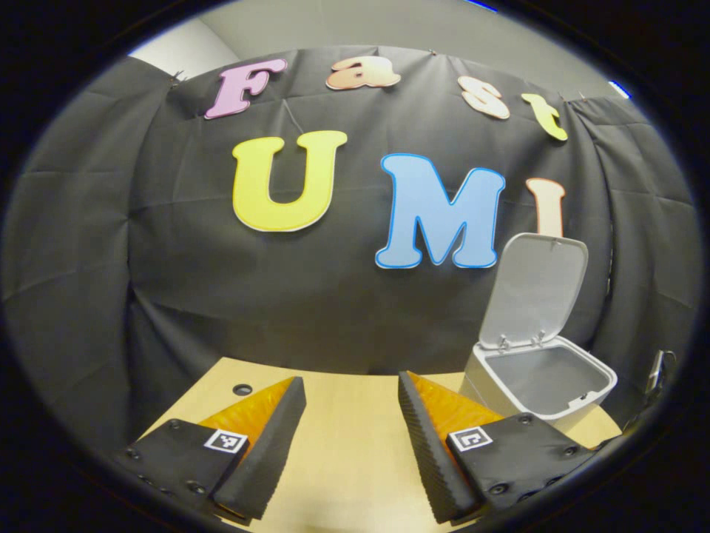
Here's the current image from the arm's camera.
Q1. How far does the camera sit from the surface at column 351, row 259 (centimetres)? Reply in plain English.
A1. From the lens, the surface at column 351, row 259 is about 59.6 centimetres away.

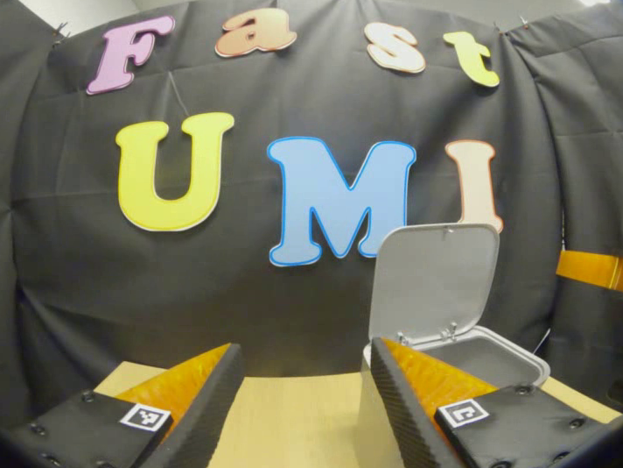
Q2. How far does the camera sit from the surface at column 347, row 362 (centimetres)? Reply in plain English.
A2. From the lens, the surface at column 347, row 362 is about 71.7 centimetres away.

